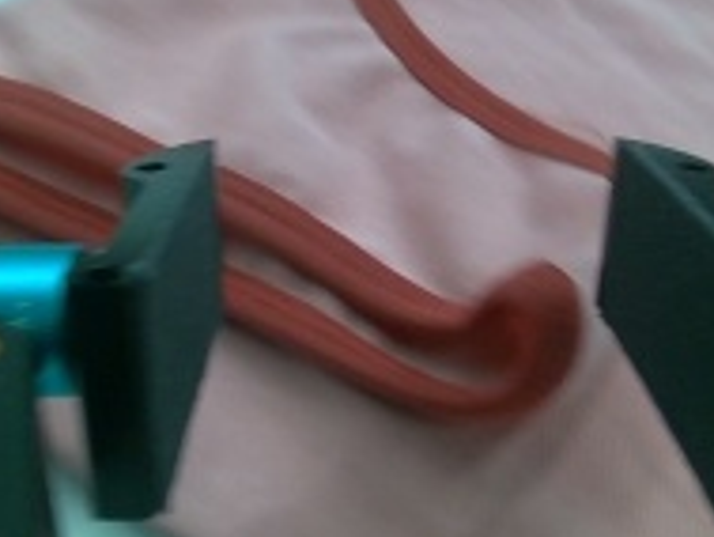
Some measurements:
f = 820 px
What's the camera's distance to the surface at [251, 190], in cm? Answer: 14.6 cm
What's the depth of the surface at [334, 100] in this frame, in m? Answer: 0.176 m
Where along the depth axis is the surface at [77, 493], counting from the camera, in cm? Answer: 11.1 cm
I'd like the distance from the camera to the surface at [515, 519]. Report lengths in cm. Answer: 12.8 cm
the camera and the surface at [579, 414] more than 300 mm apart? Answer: no
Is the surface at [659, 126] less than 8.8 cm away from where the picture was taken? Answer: no
